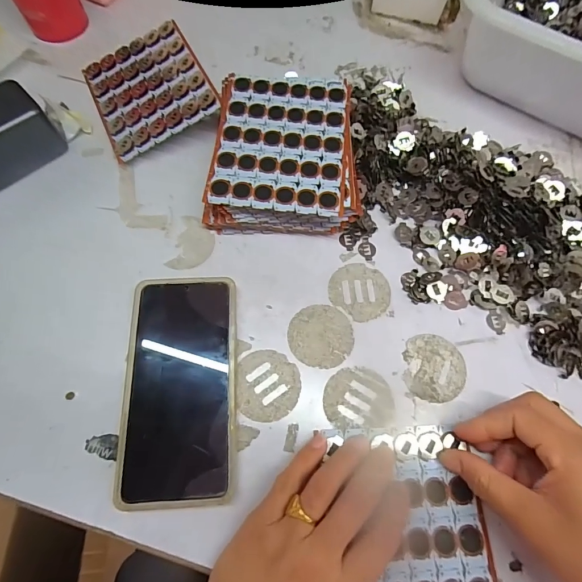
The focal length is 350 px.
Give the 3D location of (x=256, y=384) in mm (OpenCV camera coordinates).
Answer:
(-27, 74, 279)

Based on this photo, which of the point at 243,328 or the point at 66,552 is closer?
the point at 243,328

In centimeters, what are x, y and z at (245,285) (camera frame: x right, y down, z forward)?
(-4.0, -0.5, 30.9)

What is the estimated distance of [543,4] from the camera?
1.434 ft

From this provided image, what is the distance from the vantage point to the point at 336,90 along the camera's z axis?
1.119 ft

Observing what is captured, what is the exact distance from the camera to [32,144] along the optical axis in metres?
0.329

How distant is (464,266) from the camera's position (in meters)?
0.316

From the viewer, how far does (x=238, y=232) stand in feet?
1.071

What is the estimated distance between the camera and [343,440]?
0.261m

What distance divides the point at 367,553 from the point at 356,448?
61 mm

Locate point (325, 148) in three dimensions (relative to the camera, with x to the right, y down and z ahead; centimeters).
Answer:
(3.1, -12.8, 31.6)

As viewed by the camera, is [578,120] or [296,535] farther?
[578,120]

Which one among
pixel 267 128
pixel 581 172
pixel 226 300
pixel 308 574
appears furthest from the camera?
pixel 581 172

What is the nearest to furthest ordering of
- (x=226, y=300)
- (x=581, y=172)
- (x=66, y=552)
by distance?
(x=226, y=300)
(x=581, y=172)
(x=66, y=552)

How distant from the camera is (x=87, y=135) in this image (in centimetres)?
36.2

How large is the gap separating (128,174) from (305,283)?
20.6cm

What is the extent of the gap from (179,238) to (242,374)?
0.137 metres

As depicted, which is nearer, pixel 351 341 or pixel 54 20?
pixel 351 341

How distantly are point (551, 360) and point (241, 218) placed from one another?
283 mm

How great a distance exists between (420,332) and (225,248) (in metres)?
0.187

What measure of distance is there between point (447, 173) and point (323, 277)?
165mm

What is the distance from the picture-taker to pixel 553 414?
0.759 feet

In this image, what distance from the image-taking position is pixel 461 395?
28.2 cm
